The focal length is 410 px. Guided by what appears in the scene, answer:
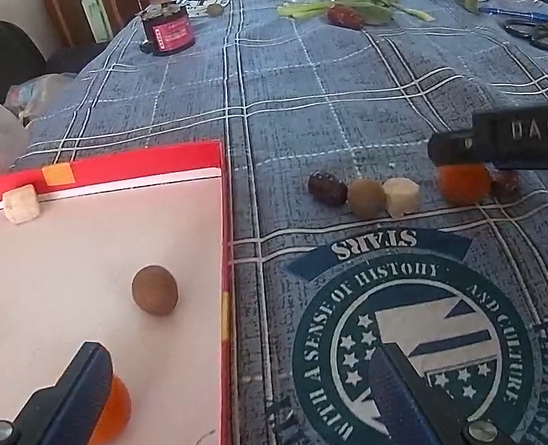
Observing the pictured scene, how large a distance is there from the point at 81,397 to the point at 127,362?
0.328ft

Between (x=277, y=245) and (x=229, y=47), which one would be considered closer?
(x=277, y=245)

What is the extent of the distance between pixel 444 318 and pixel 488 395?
45 mm

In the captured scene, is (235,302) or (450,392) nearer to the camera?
(450,392)

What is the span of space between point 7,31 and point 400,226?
1.329m

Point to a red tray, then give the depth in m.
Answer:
[225,214], 0.209 m

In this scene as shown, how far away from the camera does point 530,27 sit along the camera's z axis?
436 millimetres

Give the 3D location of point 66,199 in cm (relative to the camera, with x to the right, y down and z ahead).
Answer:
(-14.9, -1.7, 27.1)

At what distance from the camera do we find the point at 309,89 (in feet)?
1.146

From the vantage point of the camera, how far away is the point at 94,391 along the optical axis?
0.302 feet

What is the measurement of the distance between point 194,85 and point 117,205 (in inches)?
6.91

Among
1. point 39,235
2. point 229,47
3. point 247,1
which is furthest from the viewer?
point 247,1

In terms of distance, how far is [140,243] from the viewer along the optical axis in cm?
23.6

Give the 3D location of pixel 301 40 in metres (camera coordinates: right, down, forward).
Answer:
(0.033, -0.202, 0.426)

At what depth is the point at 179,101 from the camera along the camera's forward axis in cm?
36.6

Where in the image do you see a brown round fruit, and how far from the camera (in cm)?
[153,291], 18.9 cm

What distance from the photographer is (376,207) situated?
0.227m

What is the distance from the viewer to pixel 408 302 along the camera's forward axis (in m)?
0.193

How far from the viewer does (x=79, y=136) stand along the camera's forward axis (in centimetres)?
34.2
